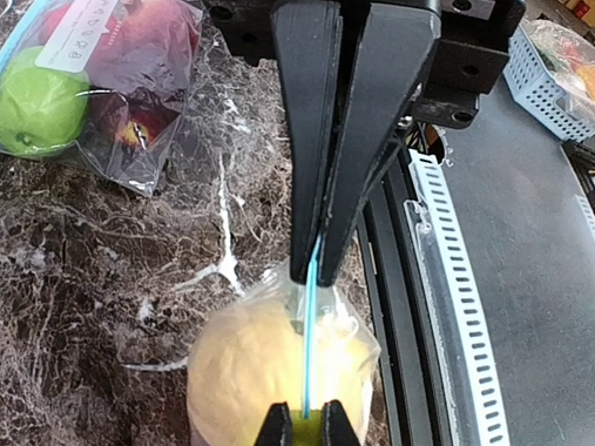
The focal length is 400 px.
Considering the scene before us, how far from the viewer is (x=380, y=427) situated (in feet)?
0.85

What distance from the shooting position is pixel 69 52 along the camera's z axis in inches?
8.89

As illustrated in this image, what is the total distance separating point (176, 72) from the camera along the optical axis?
0.27 m

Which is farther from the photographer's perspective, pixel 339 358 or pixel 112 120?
pixel 112 120

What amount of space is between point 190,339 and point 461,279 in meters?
0.25

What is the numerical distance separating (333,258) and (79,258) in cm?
20.3

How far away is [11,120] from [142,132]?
8.9 cm

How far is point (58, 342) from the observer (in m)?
0.21

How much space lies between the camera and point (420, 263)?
348 mm

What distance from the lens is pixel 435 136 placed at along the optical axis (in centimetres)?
45.9

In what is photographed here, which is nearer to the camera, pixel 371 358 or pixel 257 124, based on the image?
pixel 371 358

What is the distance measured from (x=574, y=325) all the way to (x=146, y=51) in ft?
1.74

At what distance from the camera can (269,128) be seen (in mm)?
363

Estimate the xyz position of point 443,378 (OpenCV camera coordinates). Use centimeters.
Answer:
(11.8, 12.7, 29.7)

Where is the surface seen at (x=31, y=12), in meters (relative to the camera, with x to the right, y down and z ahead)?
(-0.232, -0.180, 0.262)

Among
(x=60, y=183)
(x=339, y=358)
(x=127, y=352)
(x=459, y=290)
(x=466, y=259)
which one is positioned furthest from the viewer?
(x=466, y=259)

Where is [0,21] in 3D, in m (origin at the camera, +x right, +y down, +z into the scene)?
(-0.311, -0.205, 0.302)

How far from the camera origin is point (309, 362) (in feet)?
0.33

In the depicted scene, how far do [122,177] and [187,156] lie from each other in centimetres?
8.0

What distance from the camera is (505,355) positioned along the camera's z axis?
335mm

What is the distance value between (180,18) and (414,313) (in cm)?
31.2

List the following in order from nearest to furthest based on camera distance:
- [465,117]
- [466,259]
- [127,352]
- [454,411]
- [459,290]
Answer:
[465,117] → [127,352] → [454,411] → [459,290] → [466,259]

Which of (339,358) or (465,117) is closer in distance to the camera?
(339,358)
